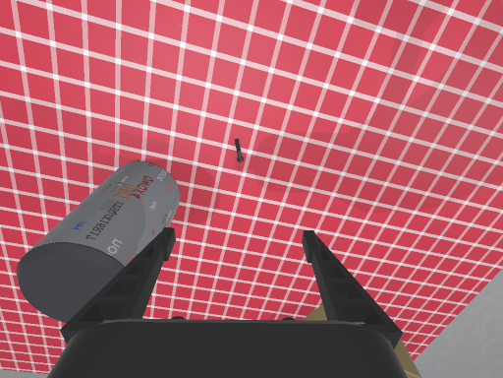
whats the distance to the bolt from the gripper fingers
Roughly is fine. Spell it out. One hundred three millimetres.
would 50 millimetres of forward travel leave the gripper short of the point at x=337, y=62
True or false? True.
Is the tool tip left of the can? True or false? False.
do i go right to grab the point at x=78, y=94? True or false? False.
